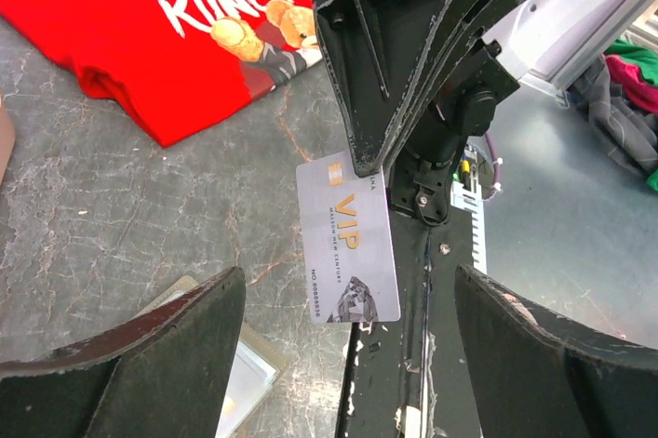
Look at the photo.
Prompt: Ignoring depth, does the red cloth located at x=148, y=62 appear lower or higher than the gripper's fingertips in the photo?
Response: Higher

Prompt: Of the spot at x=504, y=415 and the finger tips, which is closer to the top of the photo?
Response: The finger tips

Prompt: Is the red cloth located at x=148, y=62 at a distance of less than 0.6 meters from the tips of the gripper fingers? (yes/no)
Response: Yes

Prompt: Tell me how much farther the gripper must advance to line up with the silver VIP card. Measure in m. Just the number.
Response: 0.036

